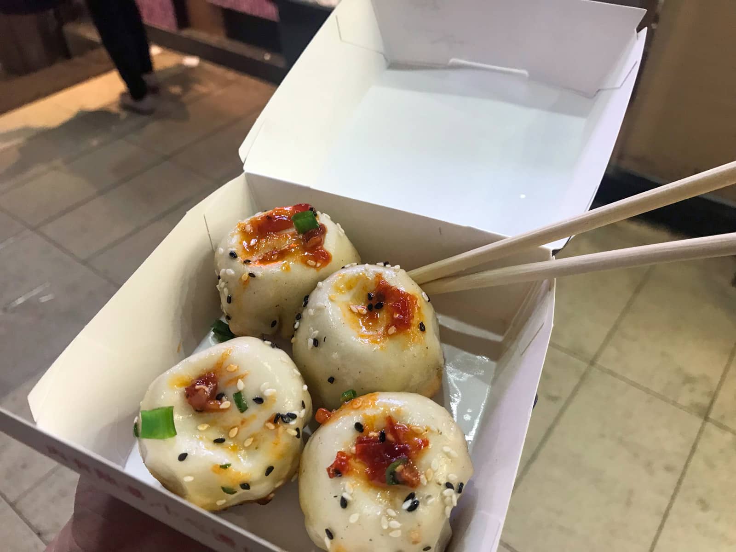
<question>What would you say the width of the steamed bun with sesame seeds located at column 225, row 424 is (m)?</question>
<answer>0.055</answer>
